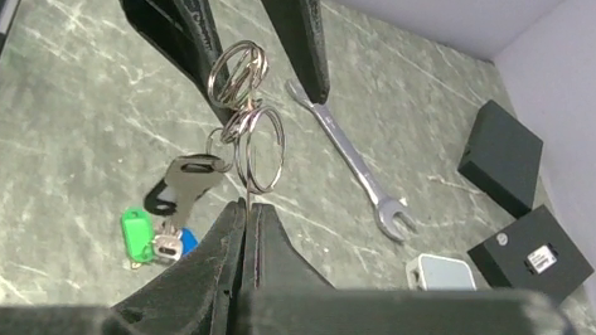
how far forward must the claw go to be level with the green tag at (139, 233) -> 0.149 m
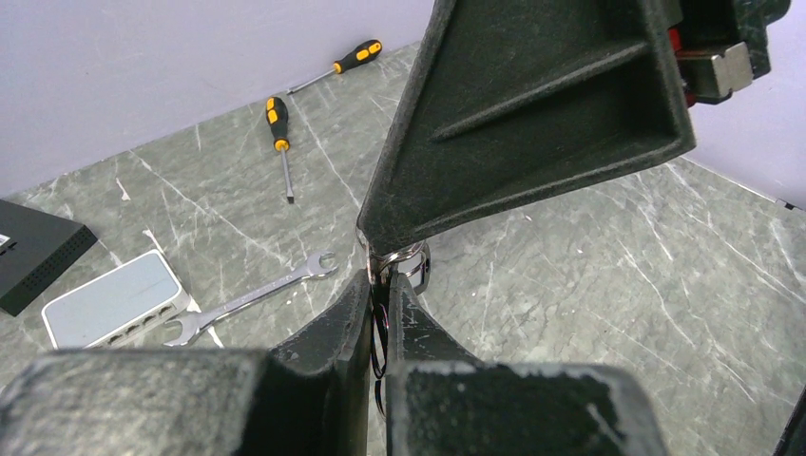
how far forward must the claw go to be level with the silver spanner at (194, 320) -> 0.090 m
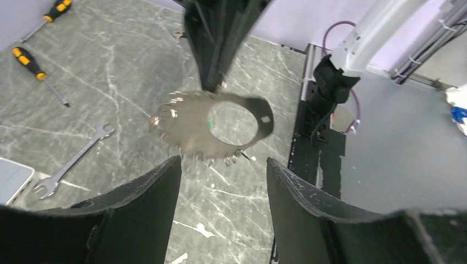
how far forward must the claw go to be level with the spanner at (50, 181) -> 0.106 m
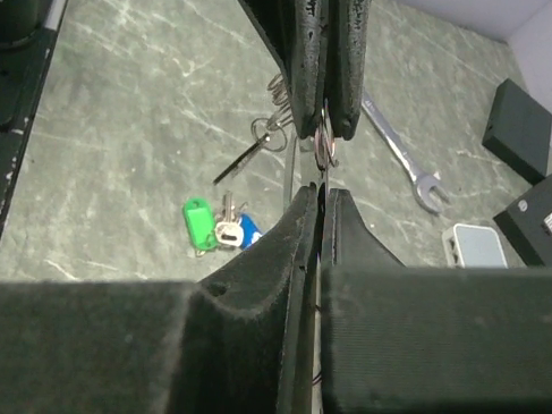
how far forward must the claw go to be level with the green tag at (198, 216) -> 0.140 m
